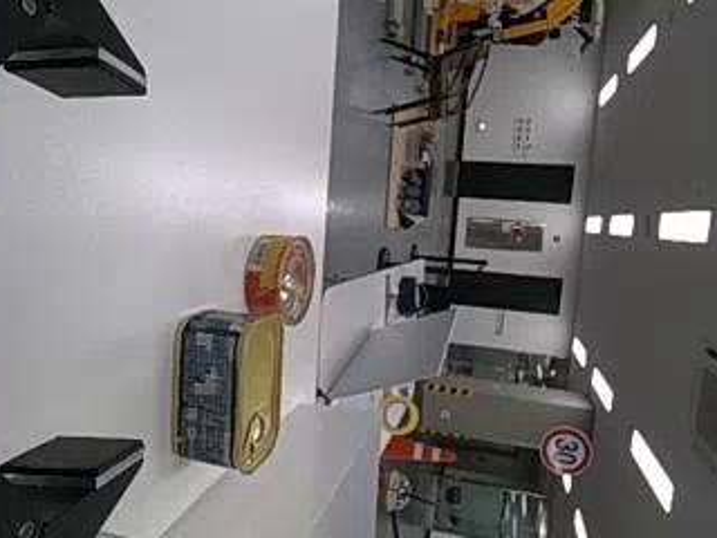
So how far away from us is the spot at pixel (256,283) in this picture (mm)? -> 383
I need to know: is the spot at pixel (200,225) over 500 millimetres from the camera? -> no
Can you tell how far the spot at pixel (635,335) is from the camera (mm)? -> 5836
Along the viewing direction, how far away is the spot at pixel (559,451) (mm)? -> 4395
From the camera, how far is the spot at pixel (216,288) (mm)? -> 351
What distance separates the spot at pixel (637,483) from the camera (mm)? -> 5174
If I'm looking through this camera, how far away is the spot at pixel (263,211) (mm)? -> 416
